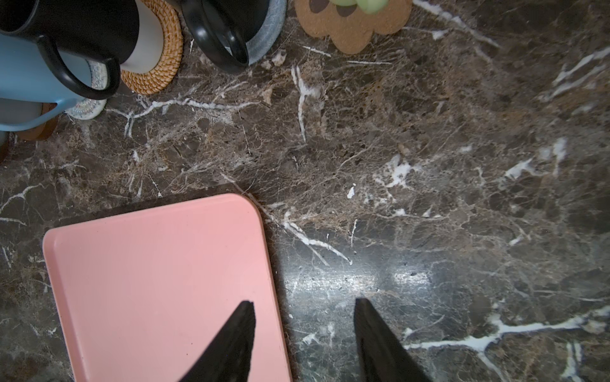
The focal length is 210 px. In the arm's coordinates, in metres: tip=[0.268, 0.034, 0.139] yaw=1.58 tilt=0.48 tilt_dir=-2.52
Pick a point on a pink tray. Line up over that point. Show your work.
Pink tray: pixel (148, 280)
Going straight down, the gripper lands at: (338, 231)
Offset right in the image ≈ -0.260 m
Offset up in the image ≈ -0.083 m
Image right, in the arm's axes = (cos(yaw), sin(yaw)) = (cos(1.58), sin(1.58)) = (-0.009, 1.000)
Image up, in the arm's axes = (-sin(yaw), cos(yaw)) = (-1.000, -0.009)
Move = offset right · image right + offset up · image up = -0.260 · (-0.009, 1.000) + (-0.083) · (-1.000, -0.009) = (0.085, -0.259) m
New position = tip + move = (0.268, 0.034) + (0.085, -0.259) = (0.353, -0.225) m
Distance to move = √(0.085² + (-0.259)²) = 0.273 m
Lined up before moving (within 0.02 m)? 0.273 ≥ 0.02, so no
